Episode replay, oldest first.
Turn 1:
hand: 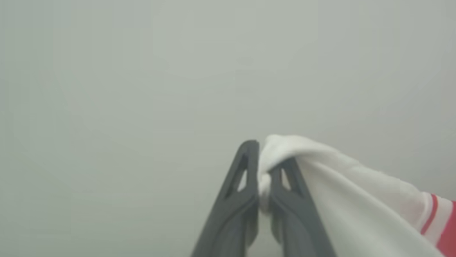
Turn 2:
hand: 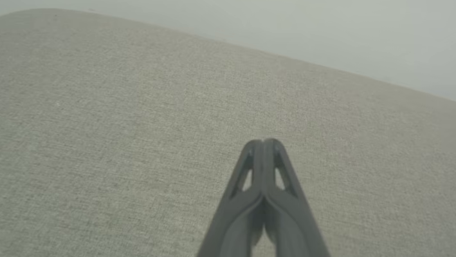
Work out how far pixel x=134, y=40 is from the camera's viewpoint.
17.3 inches.
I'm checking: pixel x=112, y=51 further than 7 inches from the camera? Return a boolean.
True
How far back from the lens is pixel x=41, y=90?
12.4 inches.
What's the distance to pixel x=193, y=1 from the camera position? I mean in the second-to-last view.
20.9 inches.
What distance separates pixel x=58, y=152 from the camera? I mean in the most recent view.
10.0 inches.
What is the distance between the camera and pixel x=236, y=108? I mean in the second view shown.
13.0 inches.
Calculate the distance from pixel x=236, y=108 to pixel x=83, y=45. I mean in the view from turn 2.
8.2 inches.
